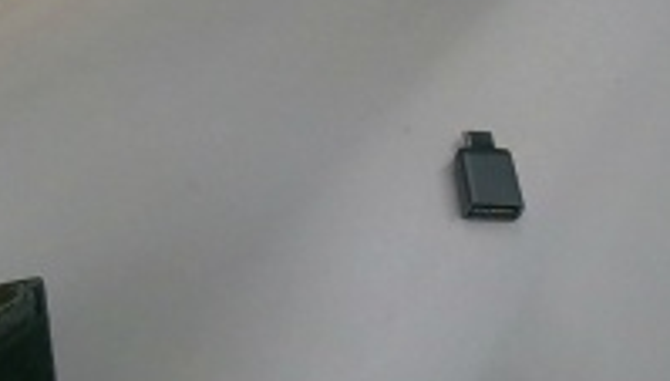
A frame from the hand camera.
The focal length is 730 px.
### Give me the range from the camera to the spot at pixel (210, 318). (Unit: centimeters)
The depth is 15.7 centimeters.

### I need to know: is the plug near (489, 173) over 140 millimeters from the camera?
yes

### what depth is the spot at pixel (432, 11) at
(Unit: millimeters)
That's 239 millimeters.

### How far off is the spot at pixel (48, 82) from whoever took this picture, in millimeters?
Approximately 198 millimeters.

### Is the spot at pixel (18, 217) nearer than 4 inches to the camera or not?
no

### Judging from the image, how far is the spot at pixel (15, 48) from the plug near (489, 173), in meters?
Somewhere around 0.132 meters.

